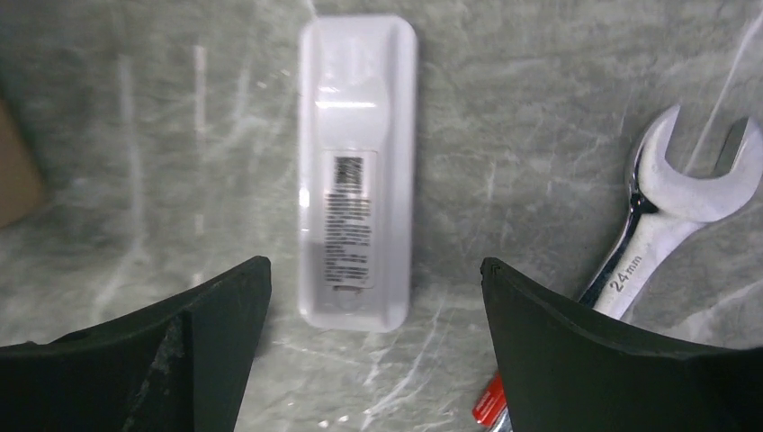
The axial distance from the jaws to the silver wrench at column 667, row 207 is 2 cm.
The separation between the fingertips and the remote control at column 357, row 172 measures 4 cm.
To be in line with the silver wrench at column 667, row 207, the fingertips should slide 12 cm right.
